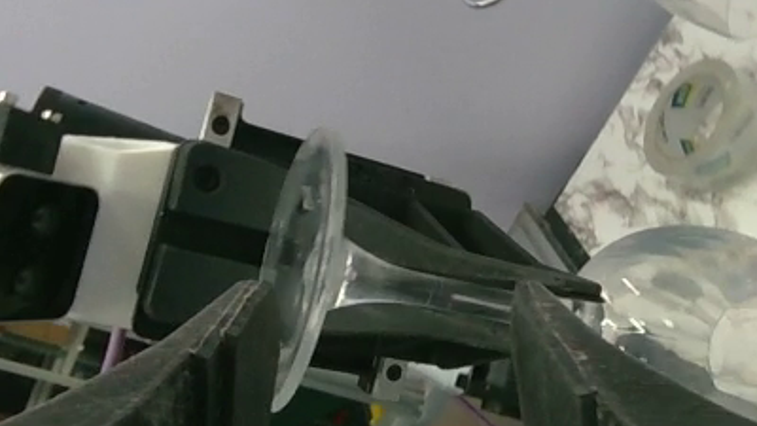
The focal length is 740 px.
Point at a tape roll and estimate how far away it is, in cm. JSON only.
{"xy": [708, 131], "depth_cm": 61.8}
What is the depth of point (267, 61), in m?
0.777
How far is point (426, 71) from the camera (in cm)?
81.5
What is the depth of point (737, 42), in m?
0.683
